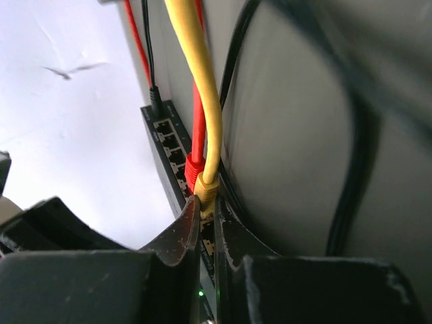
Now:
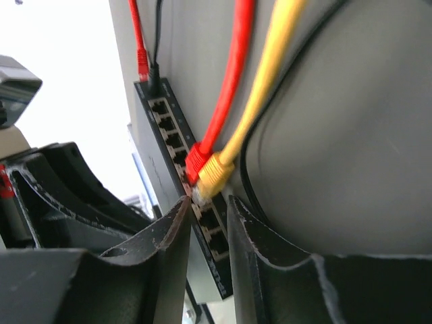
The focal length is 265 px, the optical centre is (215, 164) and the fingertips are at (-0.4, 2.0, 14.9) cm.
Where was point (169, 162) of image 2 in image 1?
[173, 178]
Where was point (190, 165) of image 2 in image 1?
[188, 177]
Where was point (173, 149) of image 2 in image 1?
[176, 165]
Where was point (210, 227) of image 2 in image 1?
[212, 240]
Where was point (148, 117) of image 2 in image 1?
[153, 138]
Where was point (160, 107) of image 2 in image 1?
[164, 127]
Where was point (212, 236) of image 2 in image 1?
[213, 248]
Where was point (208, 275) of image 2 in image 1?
[211, 288]
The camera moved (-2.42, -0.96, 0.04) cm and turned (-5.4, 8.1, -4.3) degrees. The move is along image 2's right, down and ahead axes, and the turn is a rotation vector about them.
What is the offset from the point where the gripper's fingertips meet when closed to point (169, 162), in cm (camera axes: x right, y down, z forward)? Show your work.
Same point in image 1: (173, 178)
Lens distortion: small
With the camera's turn undone = (173, 178) rotated by (5.4, -8.1, 4.3) degrees = (133, 148)
Shift in x = 133 - 169 = -36 px
Pixels from centre = 133 - 215 = -82 px
Depth = (focal length × move right - pixels from centre × move ahead) / shift = (265 × (-2.42) - (-82) × 0.04) / (-36) = (-641.3 - (-3.28)) / (-36) = -638.02 / (-36) = 17.7 cm
Right of the camera = (x - centre x) × depth / focal length = (169 - 215) × 17.7 / 265 = -3.1 cm
Down from the camera = (y - centre y) × depth / focal length = (162 - 164) × 17.7 / 265 = -0.1 cm
From the fingertips = (right, down, depth) - fingertips = (-3.1, -0.1, 17.7) - (-0.4, 2.0, 14.9) = (-2.7, -2.1, 2.8) cm
Between the fingers? no
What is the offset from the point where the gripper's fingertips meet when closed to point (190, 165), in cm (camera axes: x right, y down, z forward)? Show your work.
Same point in image 1: (188, 177)
Lens distortion: small
With the camera's turn undone = (188, 177) rotated by (5.4, -8.1, 4.3) degrees = (149, 148)
Shift in x = 149 - 190 = -41 px
Pixels from centre = 149 - 215 = -66 px
Depth = (focal length × move right - pixels from centre × move ahead) / shift = (265 × (-2.42) - (-66) × 0.04) / (-41) = (-641.3 - (-2.64)) / (-41) = -638.66 / (-41) = 15.6 cm
Right of the camera = (x - centre x) × depth / focal length = (190 - 215) × 15.6 / 265 = -1.5 cm
Down from the camera = (y - centre y) × depth / focal length = (165 - 164) × 15.6 / 265 = 0.1 cm
From the fingertips = (right, down, depth) - fingertips = (-1.5, 0.1, 15.6) - (-0.4, 2.0, 14.9) = (-1.1, -1.9, 0.7) cm
Between the fingers? no
